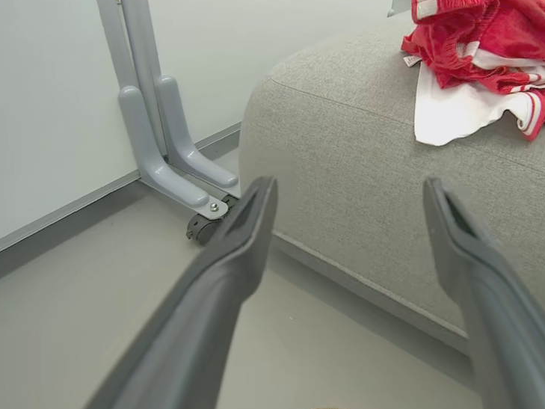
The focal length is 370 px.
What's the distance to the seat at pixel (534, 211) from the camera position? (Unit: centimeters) Around 29.3 centimeters.
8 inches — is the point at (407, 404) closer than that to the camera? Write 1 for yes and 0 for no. 0
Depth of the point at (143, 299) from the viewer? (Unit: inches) Depth: 23.8 inches.
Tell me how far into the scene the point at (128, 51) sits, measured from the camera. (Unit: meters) Roughly 0.621 meters from the viewpoint.
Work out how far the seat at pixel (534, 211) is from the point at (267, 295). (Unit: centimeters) It's about 40.9 centimeters.
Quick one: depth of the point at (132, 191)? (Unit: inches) It's 31.5 inches away.
